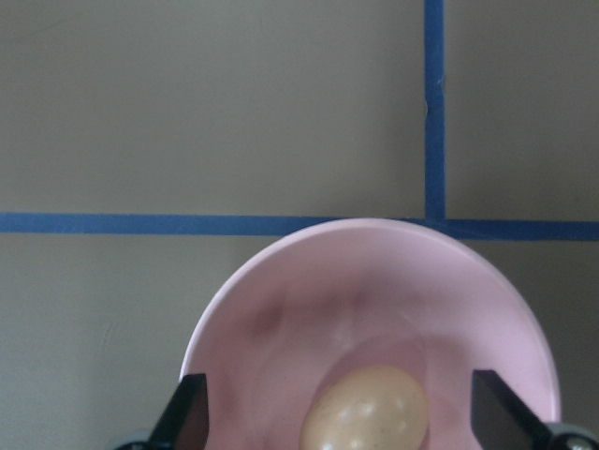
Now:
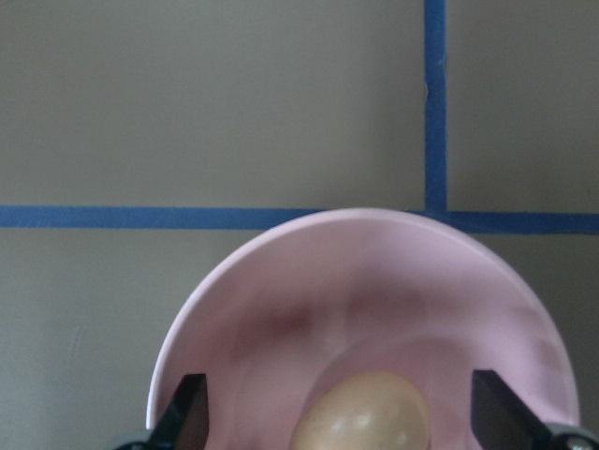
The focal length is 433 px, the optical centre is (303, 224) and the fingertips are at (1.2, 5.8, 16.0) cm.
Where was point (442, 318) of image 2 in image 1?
[440, 317]
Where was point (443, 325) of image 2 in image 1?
[441, 324]
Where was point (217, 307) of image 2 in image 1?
[236, 306]
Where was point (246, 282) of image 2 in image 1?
[262, 284]
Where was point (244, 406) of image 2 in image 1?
[260, 397]
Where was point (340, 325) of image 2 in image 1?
[348, 322]
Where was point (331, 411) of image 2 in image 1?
[338, 400]
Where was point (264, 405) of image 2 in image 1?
[278, 396]
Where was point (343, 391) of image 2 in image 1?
[350, 382]
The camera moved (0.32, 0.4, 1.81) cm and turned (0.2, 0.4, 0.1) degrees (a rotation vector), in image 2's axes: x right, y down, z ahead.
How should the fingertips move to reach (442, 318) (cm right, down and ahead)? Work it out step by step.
Same point in image 1: (440, 317)
Lens distortion: small
Corrected for the turn = (440, 317) rotated by (-0.2, -0.4, -0.1) degrees = (437, 318)
Parallax in x = 437 − 442 = -5 px, too small to triangulate
Depth by eye ≈ 17.2 cm
Right of the camera = (x − centre x) × depth ÷ focal length = (442 − 303) × 17.2 ÷ 433 = 5.5 cm
Down from the camera = (y − centre y) × depth ÷ focal length = (318 − 224) × 17.2 ÷ 433 = 3.7 cm
From the fingertips = (right, down, depth) − fingertips = (5.5, 3.7, 17.2) − (1.2, 5.8, 16.0) = (4.3, -2.1, 1.2) cm
Is that point where the fingertips would close? no
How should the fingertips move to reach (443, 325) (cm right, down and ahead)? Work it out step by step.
Same point in image 1: (441, 324)
Lens distortion: small
Corrected for the turn = (441, 324) rotated by (-0.2, -0.4, -0.1) degrees = (438, 325)
Parallax in x = 438 − 443 = -5 px, too small to triangulate
Depth by eye ≈ 17.3 cm
Right of the camera = (x − centre x) × depth ÷ focal length = (443 − 303) × 17.3 ÷ 433 = 5.6 cm
Down from the camera = (y − centre y) × depth ÷ focal length = (325 − 224) × 17.3 ÷ 433 = 4.0 cm
From the fingertips = (right, down, depth) − fingertips = (5.6, 4.0, 17.3) − (1.2, 5.8, 16.0) = (4.4, -1.8, 1.3) cm
Is that point where the fingertips would close? maybe
